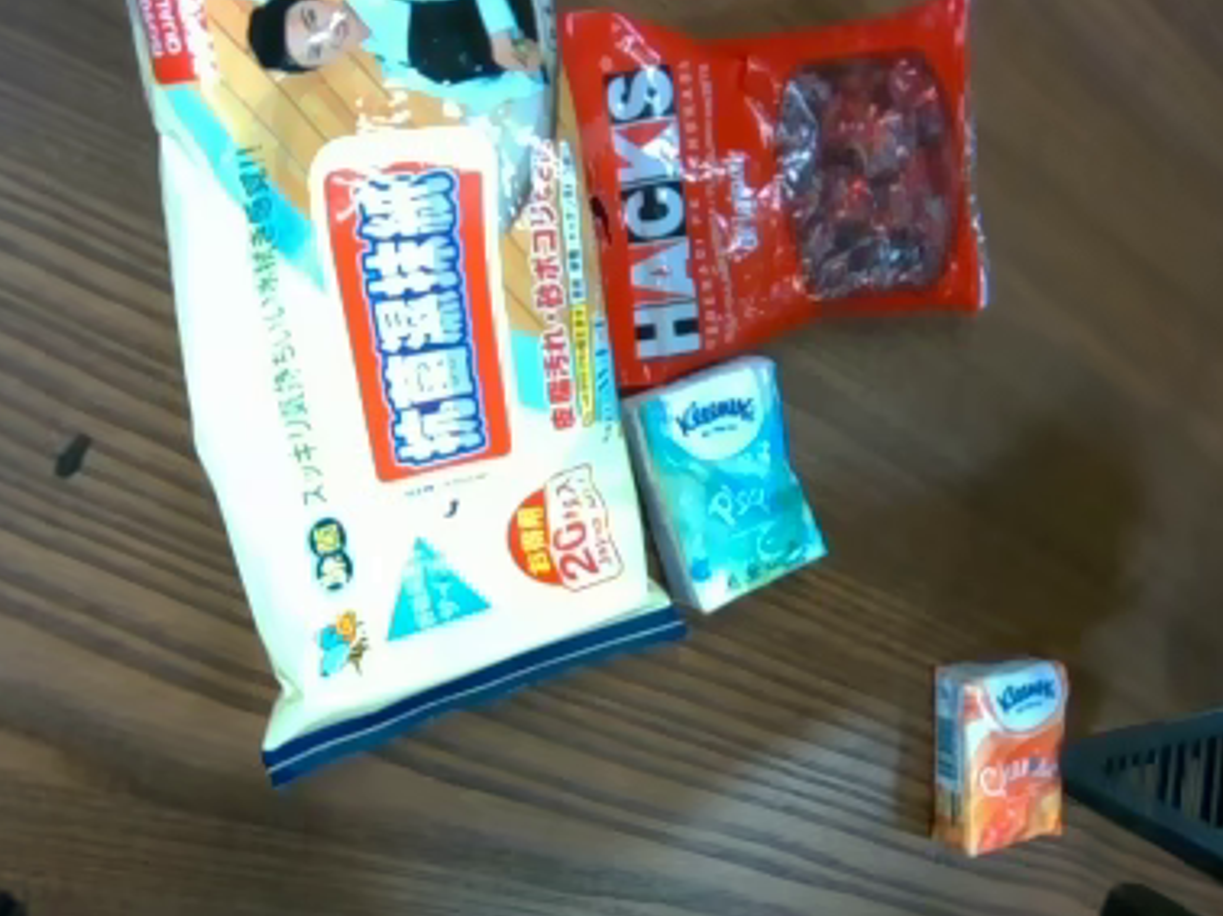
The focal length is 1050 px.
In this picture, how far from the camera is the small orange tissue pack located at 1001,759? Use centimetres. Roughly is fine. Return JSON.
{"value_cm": 42}
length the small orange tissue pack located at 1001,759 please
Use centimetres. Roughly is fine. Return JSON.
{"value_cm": 8}
